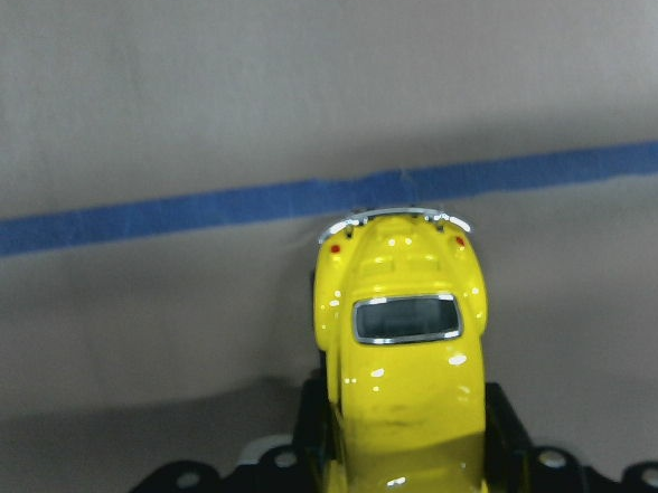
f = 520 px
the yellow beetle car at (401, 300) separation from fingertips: 4.7 cm.
